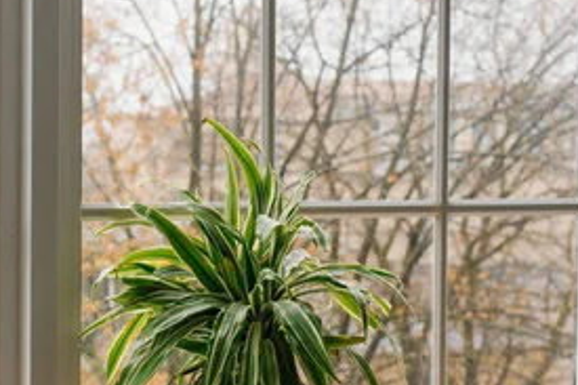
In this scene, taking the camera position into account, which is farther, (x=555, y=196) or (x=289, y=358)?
(x=555, y=196)

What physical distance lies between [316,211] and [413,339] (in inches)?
12.1

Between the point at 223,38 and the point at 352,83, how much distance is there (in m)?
0.25

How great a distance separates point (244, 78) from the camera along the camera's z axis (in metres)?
2.27

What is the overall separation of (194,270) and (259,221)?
12cm

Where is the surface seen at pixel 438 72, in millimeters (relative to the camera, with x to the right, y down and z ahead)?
(249, -200, 2423)

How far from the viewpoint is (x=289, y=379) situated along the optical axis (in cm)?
202

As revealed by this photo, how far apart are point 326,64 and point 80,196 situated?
0.50 meters

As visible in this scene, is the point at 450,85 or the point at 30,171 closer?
the point at 30,171

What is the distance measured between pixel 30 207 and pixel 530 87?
961 mm

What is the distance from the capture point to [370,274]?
2141 mm

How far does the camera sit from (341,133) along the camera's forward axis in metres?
2.37

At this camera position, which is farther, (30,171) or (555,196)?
(555,196)

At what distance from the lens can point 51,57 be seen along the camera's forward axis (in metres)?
2.05

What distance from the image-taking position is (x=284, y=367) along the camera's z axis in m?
2.02

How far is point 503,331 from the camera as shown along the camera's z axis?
252 cm

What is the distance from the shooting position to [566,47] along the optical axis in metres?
2.58

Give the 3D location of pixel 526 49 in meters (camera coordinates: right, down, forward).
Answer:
(0.41, -0.25, 2.54)

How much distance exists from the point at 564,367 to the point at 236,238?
81 centimetres

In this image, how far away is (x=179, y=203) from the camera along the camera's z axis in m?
2.20

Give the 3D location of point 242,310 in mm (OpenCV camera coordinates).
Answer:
(-65, 165, 2000)
